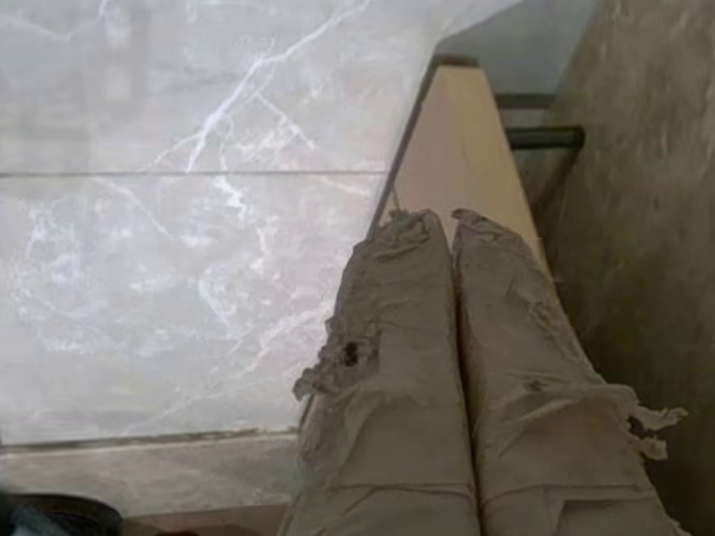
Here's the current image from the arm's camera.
The camera sees the spot at <185, 64> at a depth of 73cm.
The camera sees the spot at <131, 422> at a depth of 125cm.
The camera sees the spot at <225, 237> at a depth of 92cm.
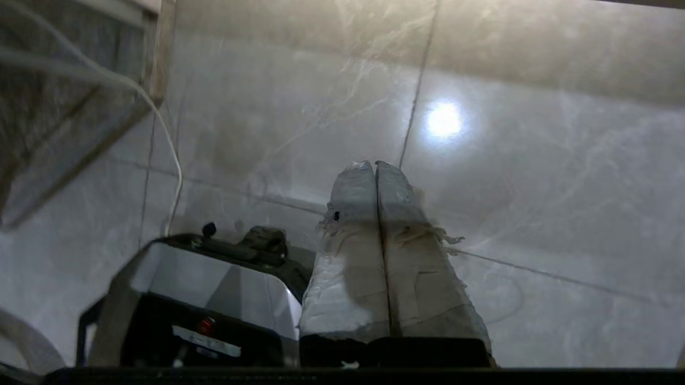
The camera sees the tile floor at <534, 187> at a depth of 65cm.
The camera sees the spot at <485, 146> at a depth of 66cm.
The camera sees the spot at <245, 125> at a depth of 77cm.
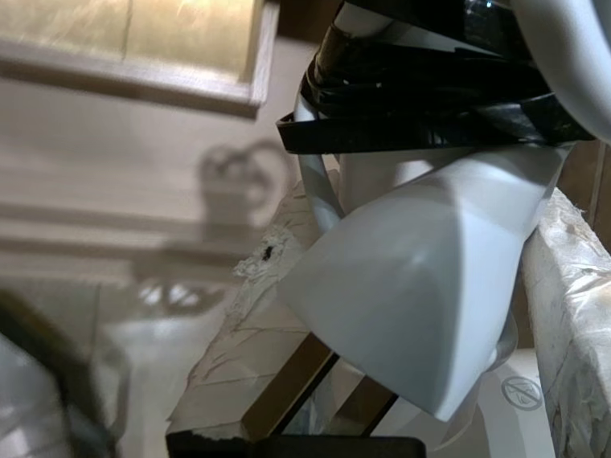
The camera sees the spot at <94, 18> at a depth of 92cm.
The camera sees the spot at <269, 54> at a depth of 61cm.
The camera sees the spot at <286, 103> at a depth of 73cm.
